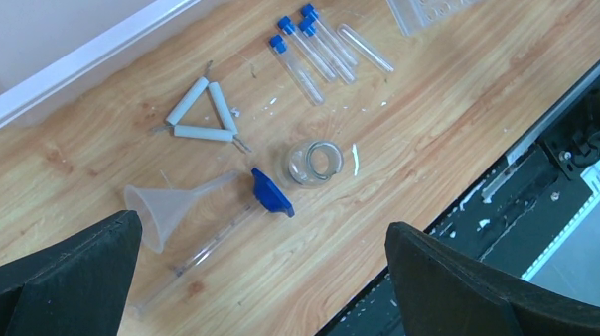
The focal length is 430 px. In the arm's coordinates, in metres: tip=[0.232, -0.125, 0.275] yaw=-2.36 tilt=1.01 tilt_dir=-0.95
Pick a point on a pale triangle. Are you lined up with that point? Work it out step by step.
Pale triangle: at (202, 113)
Where the gripper would land, going straight down: (195, 221)
Error right in the image ≈ 0.003 m
Error up in the image ≈ 0.104 m
Image right, in the arm's axes = (cos(yaw), sin(yaw)) = (cos(-2.36), sin(-2.36)) = (-0.710, -0.704)
Image up, in the arm's axes = (-sin(yaw), cos(yaw)) = (0.704, -0.710)
Move = error right × image right + error up × image up = 0.003 × (-0.710, -0.704) + 0.104 × (0.704, -0.710) = (0.071, -0.076) m
Target = tip + move = (0.232, -0.125) + (0.071, -0.076) = (0.303, -0.201) m
Length of the move = √(0.071² + (-0.076)²) = 0.104 m
Lined up (within 0.02 m)? 0.104 ≥ 0.02, so no
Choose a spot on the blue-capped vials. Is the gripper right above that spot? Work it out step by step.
Blue-capped vials: at (316, 43)
Where the gripper would land, going straight down: (195, 221)
Error right in the image ≈ 0.119 m
Error up in the image ≈ 0.189 m
Image right, in the arm's axes = (cos(yaw), sin(yaw)) = (cos(-2.36), sin(-2.36)) = (-0.710, -0.704)
Image up, in the arm's axes = (-sin(yaw), cos(yaw)) = (0.704, -0.710)
Move = error right × image right + error up × image up = 0.119 × (-0.710, -0.704) + 0.189 × (0.704, -0.710) = (0.049, -0.218) m
Target = tip + move = (0.232, -0.125) + (0.049, -0.218) = (0.281, -0.343) m
Length of the move = √(0.049² + (-0.218)²) = 0.223 m
Lined up (within 0.02 m)? 0.223 ≥ 0.02, so no
